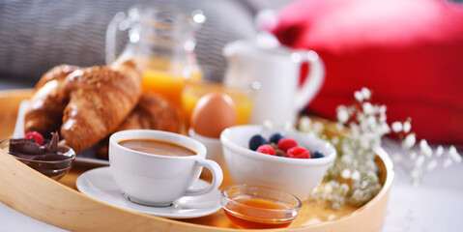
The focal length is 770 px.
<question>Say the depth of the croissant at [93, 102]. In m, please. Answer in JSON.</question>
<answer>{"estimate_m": 0.838}</answer>
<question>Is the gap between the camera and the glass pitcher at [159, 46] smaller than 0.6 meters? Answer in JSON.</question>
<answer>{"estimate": false}</answer>
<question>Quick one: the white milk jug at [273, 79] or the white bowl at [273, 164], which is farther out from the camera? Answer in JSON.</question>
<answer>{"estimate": "white milk jug"}</answer>
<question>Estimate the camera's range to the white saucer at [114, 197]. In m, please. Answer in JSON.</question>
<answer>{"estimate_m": 0.723}</answer>
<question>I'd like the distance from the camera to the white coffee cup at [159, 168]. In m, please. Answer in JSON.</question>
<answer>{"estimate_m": 0.706}</answer>
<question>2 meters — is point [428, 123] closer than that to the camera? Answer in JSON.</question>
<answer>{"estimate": true}</answer>
